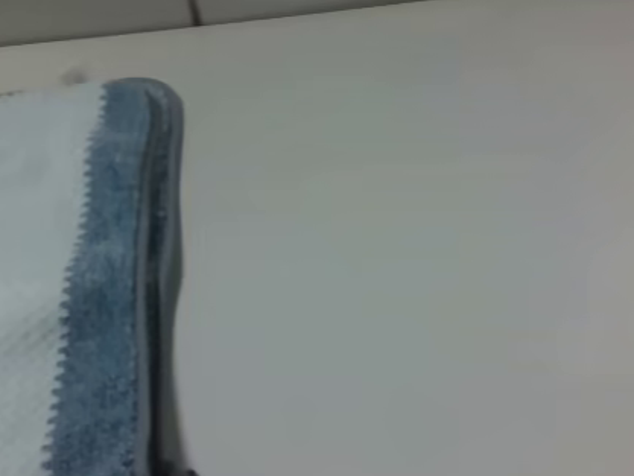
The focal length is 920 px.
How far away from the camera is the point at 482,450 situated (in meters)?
0.416

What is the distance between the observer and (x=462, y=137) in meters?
0.567

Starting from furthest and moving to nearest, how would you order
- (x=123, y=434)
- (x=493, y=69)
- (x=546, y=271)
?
(x=493, y=69)
(x=546, y=271)
(x=123, y=434)

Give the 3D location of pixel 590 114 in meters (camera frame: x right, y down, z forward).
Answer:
(0.164, -0.074, 0.570)

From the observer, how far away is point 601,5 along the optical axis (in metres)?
0.649

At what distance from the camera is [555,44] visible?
62.3 cm

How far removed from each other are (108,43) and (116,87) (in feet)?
0.303

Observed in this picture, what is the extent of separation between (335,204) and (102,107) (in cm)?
17.0

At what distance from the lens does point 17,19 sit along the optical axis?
2.279 feet

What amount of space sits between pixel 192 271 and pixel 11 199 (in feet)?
0.407

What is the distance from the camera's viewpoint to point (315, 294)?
489 mm

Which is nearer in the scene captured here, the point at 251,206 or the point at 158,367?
the point at 158,367

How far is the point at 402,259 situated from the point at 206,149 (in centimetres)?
15.6

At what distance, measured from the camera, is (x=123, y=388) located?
0.429m

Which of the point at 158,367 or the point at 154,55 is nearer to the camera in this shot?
the point at 158,367

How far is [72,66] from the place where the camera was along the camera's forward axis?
66.7 cm

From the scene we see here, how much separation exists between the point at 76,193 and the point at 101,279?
0.079 m

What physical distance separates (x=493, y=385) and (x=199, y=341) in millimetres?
147

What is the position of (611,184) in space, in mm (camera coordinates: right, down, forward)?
(163, -29, 527)

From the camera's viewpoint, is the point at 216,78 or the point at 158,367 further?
the point at 216,78

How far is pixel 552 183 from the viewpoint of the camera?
532 mm

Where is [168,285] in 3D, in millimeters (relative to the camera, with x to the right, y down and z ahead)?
(-81, 26, 498)

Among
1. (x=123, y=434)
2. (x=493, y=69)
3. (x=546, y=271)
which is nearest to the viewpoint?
(x=123, y=434)
